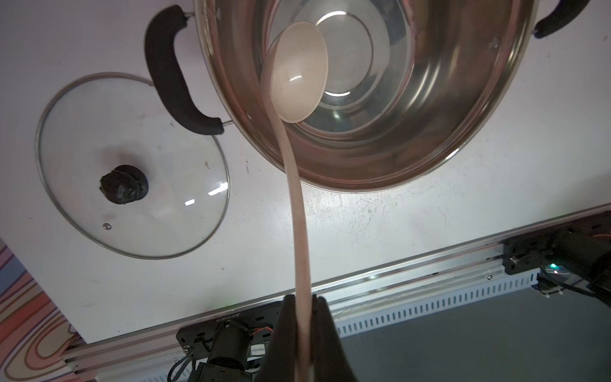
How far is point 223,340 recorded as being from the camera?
0.367 meters

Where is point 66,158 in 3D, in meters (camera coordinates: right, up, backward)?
(-0.327, 0.038, -0.290)

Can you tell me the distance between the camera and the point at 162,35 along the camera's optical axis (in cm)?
15.5

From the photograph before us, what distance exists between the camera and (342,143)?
0.297m

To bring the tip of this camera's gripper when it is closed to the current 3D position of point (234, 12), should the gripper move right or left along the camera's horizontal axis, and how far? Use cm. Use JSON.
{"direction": "left", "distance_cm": 6.4}

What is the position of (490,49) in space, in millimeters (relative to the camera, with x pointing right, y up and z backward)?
(173, 122, -200)

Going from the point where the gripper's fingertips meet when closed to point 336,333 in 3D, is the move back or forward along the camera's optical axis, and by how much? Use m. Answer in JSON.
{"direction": "back", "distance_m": 0.023}

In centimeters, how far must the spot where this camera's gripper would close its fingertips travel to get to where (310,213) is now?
24.7

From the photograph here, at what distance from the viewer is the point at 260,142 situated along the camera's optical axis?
0.618 feet

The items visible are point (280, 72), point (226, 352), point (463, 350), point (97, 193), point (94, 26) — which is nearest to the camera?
point (280, 72)

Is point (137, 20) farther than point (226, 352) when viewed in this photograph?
No

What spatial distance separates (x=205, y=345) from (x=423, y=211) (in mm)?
433

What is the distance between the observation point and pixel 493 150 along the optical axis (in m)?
0.328

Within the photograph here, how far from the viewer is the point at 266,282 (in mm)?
379

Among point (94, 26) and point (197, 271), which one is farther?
point (197, 271)

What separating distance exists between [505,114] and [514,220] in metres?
0.177

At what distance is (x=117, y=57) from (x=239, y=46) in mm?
176

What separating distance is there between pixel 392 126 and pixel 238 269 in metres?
0.321

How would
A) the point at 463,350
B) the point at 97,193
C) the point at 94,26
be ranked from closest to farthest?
the point at 94,26, the point at 97,193, the point at 463,350

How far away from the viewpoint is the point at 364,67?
0.933ft

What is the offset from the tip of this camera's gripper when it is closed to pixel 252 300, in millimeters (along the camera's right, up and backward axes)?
(-99, -143, -296)

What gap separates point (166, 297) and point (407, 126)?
46.0 cm

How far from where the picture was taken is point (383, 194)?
34.1 centimetres

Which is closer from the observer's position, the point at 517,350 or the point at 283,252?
the point at 283,252

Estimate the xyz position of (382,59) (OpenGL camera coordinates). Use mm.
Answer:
(101, 160, -283)

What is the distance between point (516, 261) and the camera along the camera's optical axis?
37.2 centimetres

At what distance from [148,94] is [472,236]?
53.8cm
